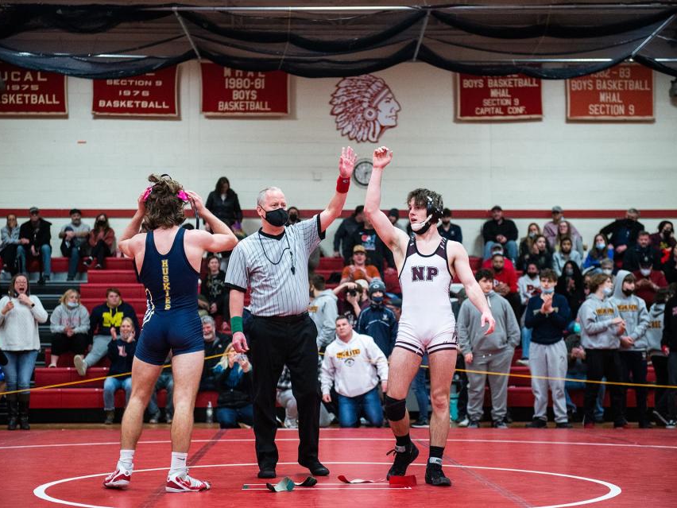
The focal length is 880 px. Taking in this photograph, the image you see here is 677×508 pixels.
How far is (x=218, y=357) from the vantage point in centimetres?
1231

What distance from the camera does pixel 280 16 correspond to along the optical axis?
550 inches

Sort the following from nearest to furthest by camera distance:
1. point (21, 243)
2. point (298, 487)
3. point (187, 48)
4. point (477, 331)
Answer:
point (298, 487), point (477, 331), point (187, 48), point (21, 243)

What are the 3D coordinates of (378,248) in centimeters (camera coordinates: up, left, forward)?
(11, -76, 1674)

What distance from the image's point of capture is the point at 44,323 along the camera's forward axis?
641 inches

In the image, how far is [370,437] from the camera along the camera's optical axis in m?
9.60

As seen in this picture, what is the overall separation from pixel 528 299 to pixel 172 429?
8.96 m

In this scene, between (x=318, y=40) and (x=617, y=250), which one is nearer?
(x=318, y=40)

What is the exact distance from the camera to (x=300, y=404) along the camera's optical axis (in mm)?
6663

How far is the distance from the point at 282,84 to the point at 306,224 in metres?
12.9

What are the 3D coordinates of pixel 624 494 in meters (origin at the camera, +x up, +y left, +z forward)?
(-1.61, -1.92, 5.91)

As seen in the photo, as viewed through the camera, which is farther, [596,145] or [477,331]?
[596,145]

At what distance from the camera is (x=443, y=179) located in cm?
1956

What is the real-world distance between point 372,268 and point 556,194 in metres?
6.65

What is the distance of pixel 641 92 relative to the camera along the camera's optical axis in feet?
64.1

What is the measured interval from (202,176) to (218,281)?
202 inches

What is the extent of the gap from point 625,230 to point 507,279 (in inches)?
171

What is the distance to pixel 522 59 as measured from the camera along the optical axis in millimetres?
14707

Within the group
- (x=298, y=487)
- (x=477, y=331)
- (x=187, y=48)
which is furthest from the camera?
(x=187, y=48)

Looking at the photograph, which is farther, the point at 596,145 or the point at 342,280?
the point at 596,145

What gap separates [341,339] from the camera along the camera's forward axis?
11.2m

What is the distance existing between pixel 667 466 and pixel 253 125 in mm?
13623

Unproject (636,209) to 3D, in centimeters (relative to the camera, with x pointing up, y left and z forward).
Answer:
(98, -655, 1935)
